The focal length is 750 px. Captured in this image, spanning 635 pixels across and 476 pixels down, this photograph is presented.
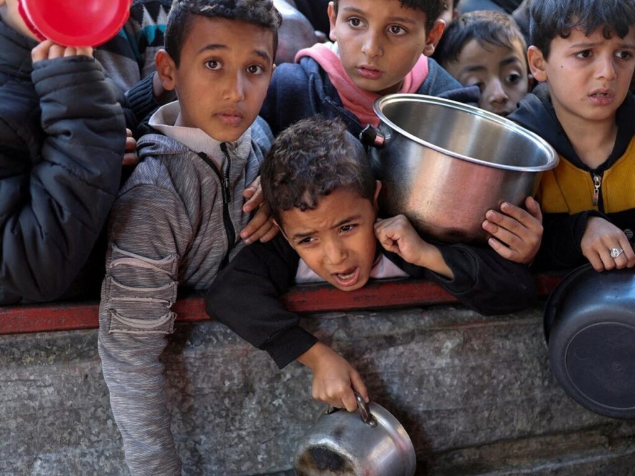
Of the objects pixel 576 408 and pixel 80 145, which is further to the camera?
pixel 576 408

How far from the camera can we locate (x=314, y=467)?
2209mm

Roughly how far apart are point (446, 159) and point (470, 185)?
0.36ft

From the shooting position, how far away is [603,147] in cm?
263

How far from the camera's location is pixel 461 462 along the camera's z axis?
2.62 m

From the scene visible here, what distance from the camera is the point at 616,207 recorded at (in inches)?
101

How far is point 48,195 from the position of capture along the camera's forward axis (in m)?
1.94

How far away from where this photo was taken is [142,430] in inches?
83.6

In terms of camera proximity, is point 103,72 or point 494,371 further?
point 494,371

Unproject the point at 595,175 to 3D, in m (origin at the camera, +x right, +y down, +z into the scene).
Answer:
(0.95, -0.21, 2.58)

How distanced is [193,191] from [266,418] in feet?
2.53

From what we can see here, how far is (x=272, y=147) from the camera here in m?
2.31

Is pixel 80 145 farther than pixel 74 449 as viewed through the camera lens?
No

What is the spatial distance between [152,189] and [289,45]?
142cm

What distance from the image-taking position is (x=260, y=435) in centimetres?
243

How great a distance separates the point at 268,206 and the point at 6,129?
76 centimetres

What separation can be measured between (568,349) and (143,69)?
2.04 metres

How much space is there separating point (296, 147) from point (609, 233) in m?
1.01

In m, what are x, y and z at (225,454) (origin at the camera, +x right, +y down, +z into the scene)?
(-0.30, 0.70, 2.43)

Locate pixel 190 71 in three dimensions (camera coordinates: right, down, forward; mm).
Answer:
(-385, -506, 2287)

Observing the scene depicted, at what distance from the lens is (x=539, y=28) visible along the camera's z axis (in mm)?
2676
